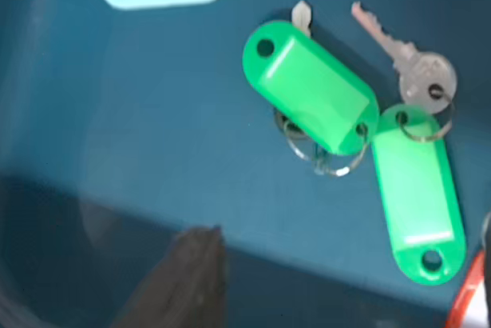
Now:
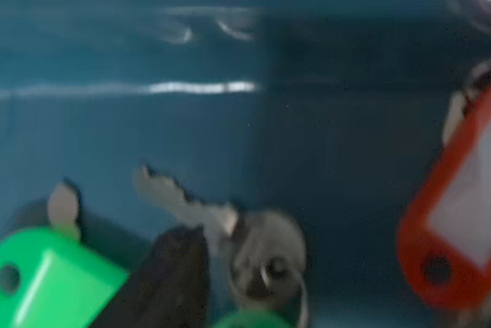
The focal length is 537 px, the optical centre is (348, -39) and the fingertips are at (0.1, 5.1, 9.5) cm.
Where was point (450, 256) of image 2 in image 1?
out of view
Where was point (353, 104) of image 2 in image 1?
out of view
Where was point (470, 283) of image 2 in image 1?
out of view
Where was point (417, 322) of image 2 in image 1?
out of view
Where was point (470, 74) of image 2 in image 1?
out of view
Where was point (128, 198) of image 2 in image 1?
[344, 21]
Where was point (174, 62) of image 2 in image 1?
out of view
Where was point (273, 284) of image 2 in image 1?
[431, 99]
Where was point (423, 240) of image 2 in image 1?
out of view
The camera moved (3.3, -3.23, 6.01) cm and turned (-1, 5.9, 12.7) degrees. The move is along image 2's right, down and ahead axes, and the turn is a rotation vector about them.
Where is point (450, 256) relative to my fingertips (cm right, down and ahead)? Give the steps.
Match in image 1: out of view, so can't triangulate
Depth ≈ 11.0 cm
Right of the camera ≈ 2.1 cm
Down from the camera ≈ 5.6 cm
From the fingertips = (right, down, depth) - fingertips = (2.1, 5.6, 11.0) - (0.1, 5.1, 9.5) = (2.0, 0.5, 1.5) cm
If I closed now, would that point be between the fingertips? maybe
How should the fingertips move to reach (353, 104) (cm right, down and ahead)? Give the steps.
Match in image 1: out of view, so can't triangulate
Depth ≈ 12.1 cm
Right of the camera ≈ 0.1 cm
Down from the camera ≈ 3.0 cm
From the fingertips = (right, down, depth) - fingertips = (0.1, 3.0, 12.1) - (0.1, 5.1, 9.5) = (0.0, -2.1, 2.6) cm
If I closed now, would that point be between the fingertips? no
